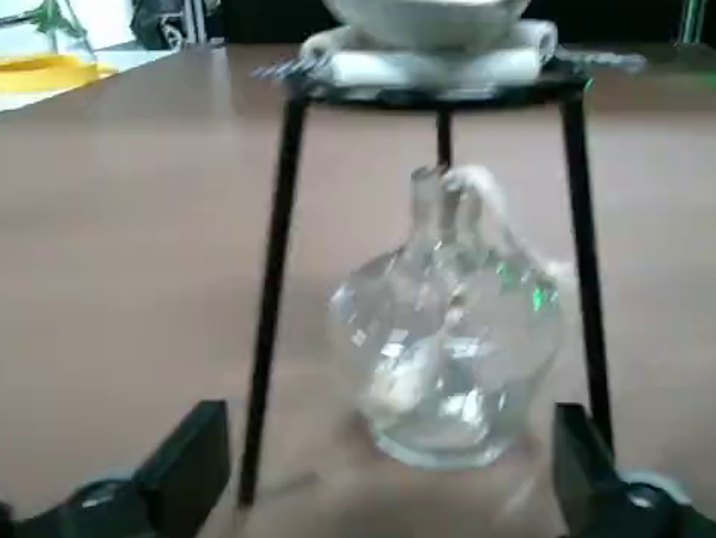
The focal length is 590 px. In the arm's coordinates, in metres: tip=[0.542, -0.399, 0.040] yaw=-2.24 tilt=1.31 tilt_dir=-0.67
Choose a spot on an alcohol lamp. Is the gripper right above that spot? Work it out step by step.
Alcohol lamp: pixel (448, 345)
Going straight down, the gripper lands at: (401, 527)
Error right in the image ≈ 0.015 m
Error up in the image ≈ 0.022 m
Image right, in the arm's axes = (cos(yaw), sin(yaw)) = (cos(-2.24), sin(-2.24)) = (-0.620, -0.784)
Image up, in the arm's axes = (-sin(yaw), cos(yaw)) = (0.784, -0.620)
Move = error right · image right + error up · image up = 0.015 · (-0.620, -0.784) + 0.022 · (0.784, -0.620) = (0.008, -0.025) m
New position = tip + move = (0.542, -0.399) + (0.008, -0.025) = (0.550, -0.424) m
Distance to move = √(0.008² + (-0.025)²) = 0.026 m
Lined up (within 0.02 m)? 0.026 ≥ 0.02, so no
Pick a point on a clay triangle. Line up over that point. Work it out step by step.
Clay triangle: pixel (523, 63)
Going straight down, the gripper lands at: (401, 527)
Error right in the image ≈ 0.033 m
Error up in the image ≈ 0.016 m
Image right, in the arm's axes = (cos(yaw), sin(yaw)) = (cos(-2.24), sin(-2.24)) = (-0.620, -0.784)
Image up, in the arm's axes = (-sin(yaw), cos(yaw)) = (0.784, -0.620)
Move = error right · image right + error up · image up = 0.033 · (-0.620, -0.784) + 0.016 · (0.784, -0.620) = (-0.008, -0.036) m
New position = tip + move = (0.542, -0.399) + (-0.008, -0.036) = (0.534, -0.435) m
Distance to move = √((-0.008)² + (-0.036)²) = 0.037 m
Already lined up (within 0.02 m)? 0.037 ≥ 0.02, so no
